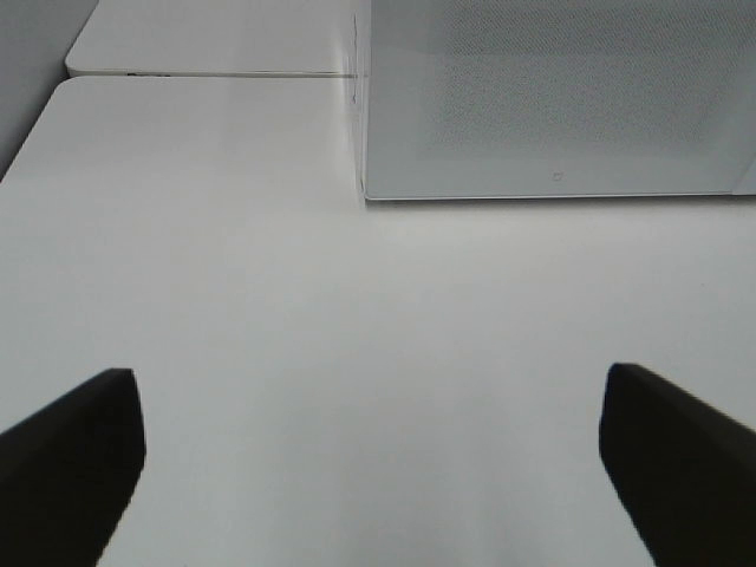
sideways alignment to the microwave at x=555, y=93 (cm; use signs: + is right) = 13.9
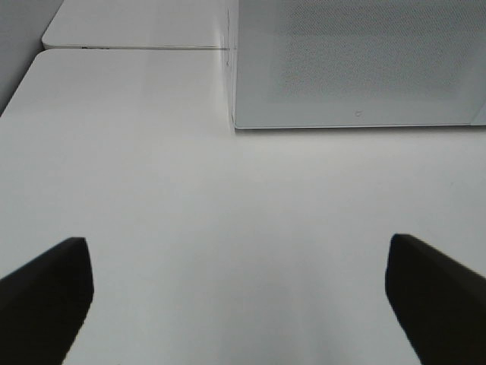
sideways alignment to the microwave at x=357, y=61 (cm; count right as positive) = 14.0
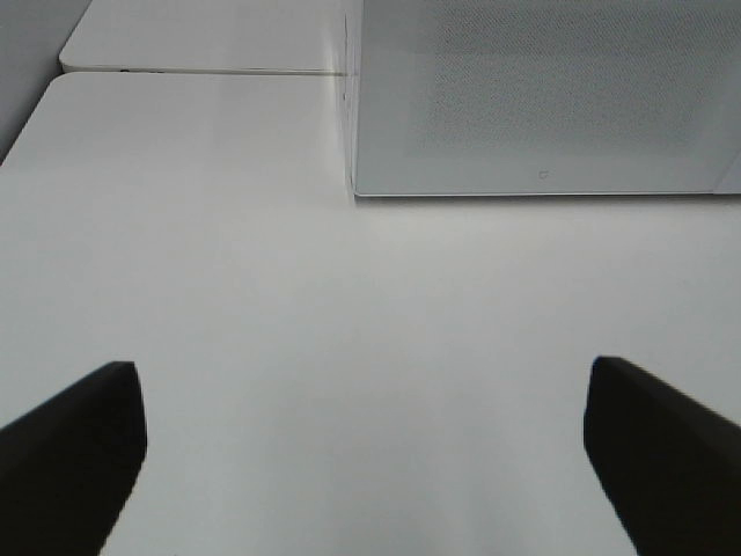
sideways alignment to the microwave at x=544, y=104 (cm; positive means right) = 13.5
